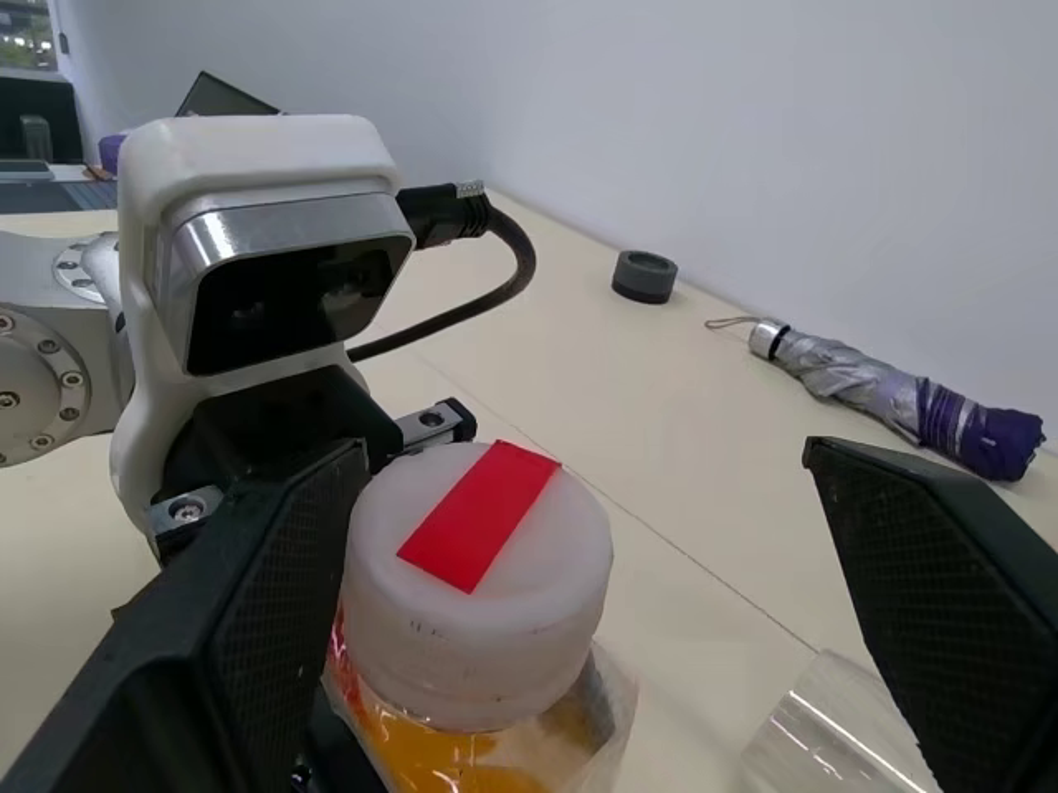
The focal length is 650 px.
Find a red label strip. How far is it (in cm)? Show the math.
Position in the image: (457, 544)
Edges: (451, 491), (511, 532)
Span in the image = sqrt((511 - 451)^2 + (532 - 491)^2) = 73 px
Actual span ≈ 1.2 cm
Distance from the camera = focal length * actual span / span in the image = 650 * 1.2 / 73 = 10.7 cm
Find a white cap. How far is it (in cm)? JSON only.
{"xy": [475, 661], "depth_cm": 9.0}
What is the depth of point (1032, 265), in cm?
52.4
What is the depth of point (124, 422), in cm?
14.8
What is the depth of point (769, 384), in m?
0.559
